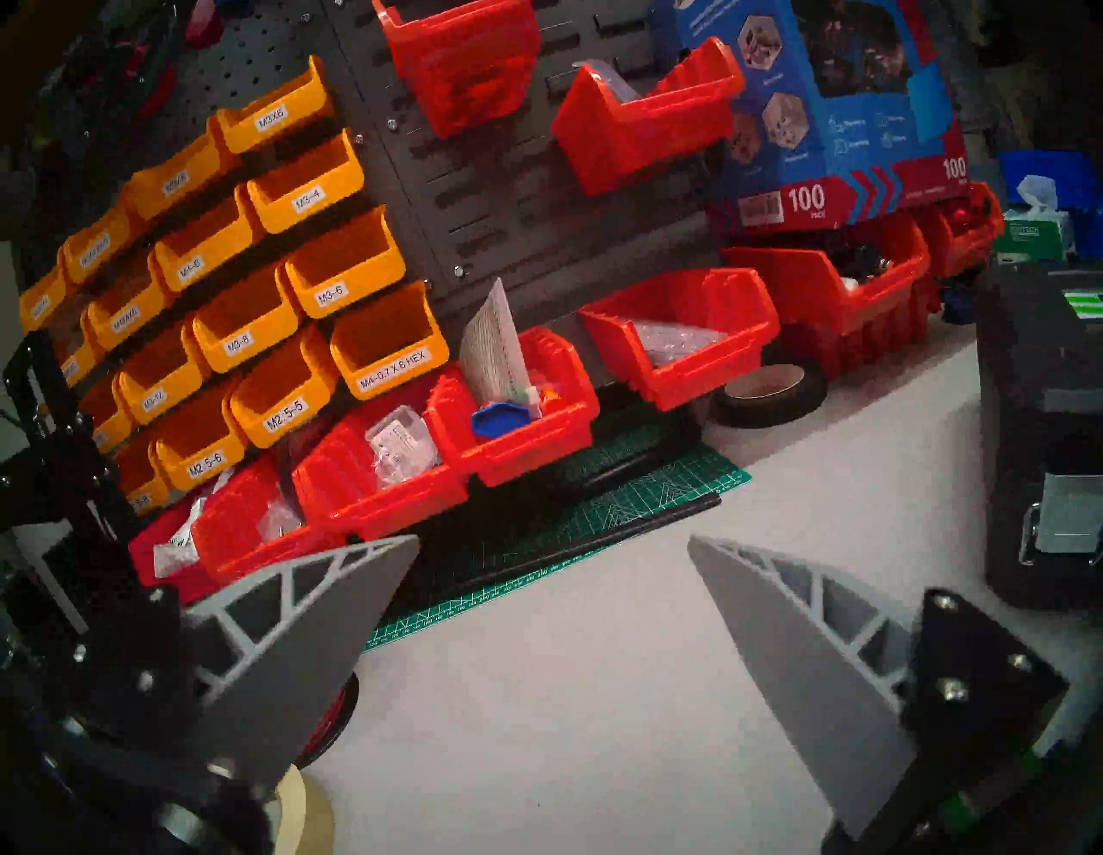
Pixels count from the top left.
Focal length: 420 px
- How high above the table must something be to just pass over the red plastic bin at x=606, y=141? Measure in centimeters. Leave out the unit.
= 31.0
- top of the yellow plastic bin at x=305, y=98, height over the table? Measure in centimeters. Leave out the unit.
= 45.8
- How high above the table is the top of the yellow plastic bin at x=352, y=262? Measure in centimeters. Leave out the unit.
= 30.6
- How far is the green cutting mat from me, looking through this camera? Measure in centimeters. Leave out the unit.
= 36.3
